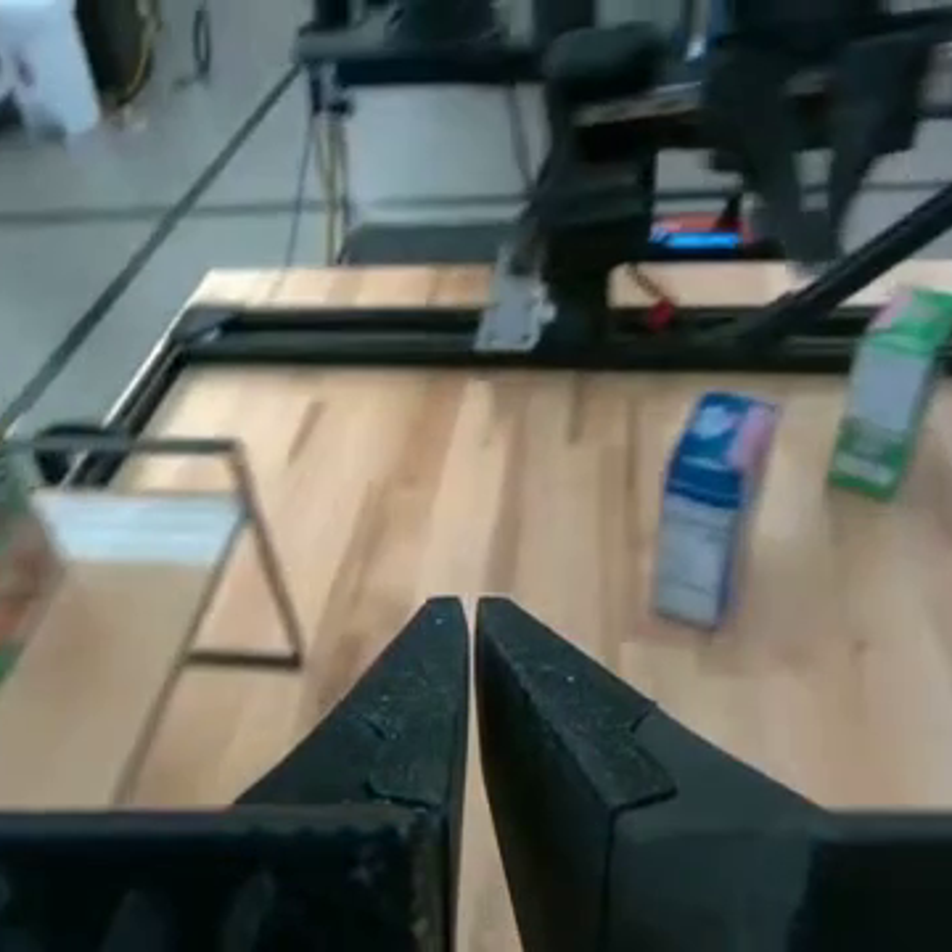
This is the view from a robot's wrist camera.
Would the blue cereal box at (715, 466) have to shift to the right or to the left to be centred horizontally in the shot?
left

Quick one: the blue cereal box at (715, 466) wider than 0.94 inches? Write 1 for yes and 0 for no.
1

